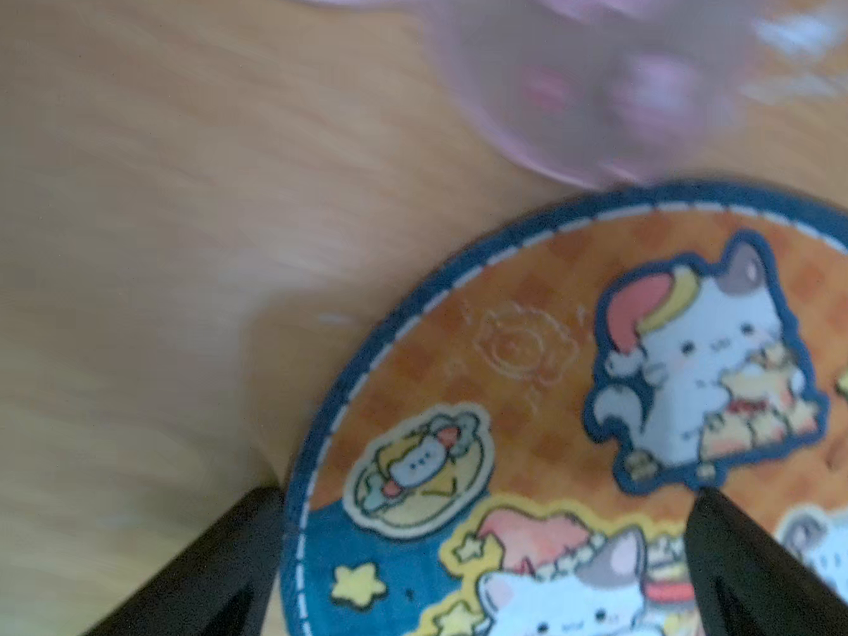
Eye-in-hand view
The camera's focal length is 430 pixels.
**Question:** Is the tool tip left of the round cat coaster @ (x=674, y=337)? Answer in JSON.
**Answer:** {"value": true}

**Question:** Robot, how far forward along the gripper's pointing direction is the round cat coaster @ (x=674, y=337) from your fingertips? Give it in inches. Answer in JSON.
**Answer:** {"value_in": 0.6}

